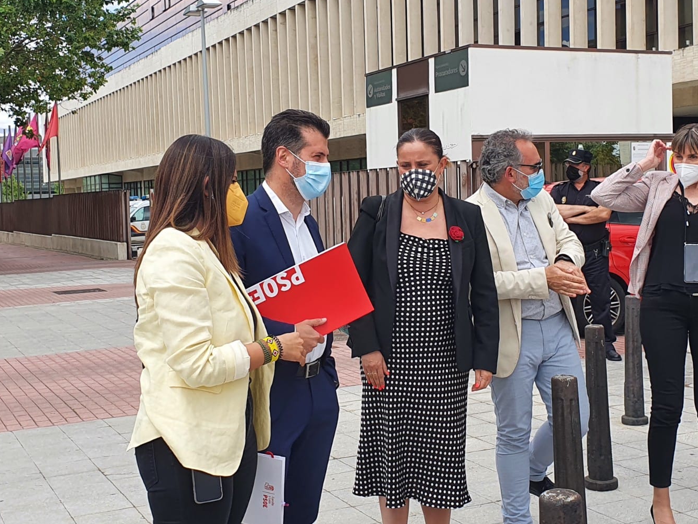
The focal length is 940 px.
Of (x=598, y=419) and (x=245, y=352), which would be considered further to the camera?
(x=598, y=419)

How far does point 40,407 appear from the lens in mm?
8438

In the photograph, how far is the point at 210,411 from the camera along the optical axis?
9.10 ft

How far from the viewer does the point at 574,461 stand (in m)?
3.77

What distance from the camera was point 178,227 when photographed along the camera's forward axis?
9.34ft

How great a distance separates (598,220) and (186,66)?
48.9 meters

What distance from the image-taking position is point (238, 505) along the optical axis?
9.63 ft

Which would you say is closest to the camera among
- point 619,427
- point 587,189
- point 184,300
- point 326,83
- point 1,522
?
point 184,300

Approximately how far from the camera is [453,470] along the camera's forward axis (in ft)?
13.6

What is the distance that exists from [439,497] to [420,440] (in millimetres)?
259

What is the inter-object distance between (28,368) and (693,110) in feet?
74.7

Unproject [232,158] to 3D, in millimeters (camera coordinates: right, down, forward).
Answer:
(-362, -319, 2932)

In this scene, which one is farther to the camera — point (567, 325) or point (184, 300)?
point (567, 325)

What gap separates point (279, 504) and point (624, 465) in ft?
11.2

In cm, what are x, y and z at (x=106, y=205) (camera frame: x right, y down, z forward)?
(-784, -185, 3078)

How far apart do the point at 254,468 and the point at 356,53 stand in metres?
36.9

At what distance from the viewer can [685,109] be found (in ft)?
90.1

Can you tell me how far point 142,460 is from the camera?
2.77 metres

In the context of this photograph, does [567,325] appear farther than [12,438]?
No

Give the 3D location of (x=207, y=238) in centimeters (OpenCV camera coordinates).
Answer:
(-43, -7, 288)

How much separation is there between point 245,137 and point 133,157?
19.4 meters

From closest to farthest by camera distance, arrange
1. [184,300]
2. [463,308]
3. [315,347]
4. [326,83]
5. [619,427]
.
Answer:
[184,300] < [315,347] < [463,308] < [619,427] < [326,83]

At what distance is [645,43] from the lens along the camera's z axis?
2757 cm
